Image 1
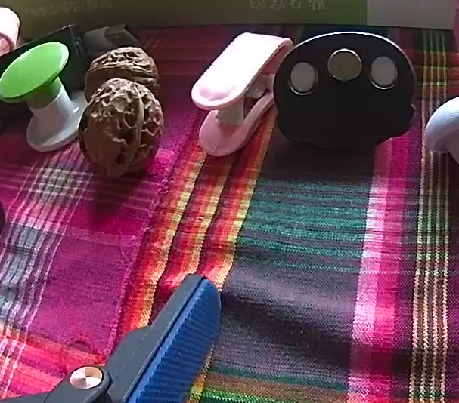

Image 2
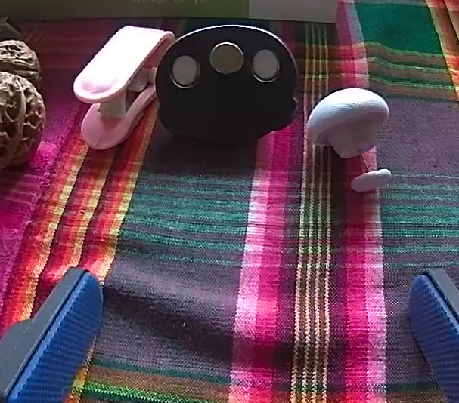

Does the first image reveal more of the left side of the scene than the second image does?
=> yes
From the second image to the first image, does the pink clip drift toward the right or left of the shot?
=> right
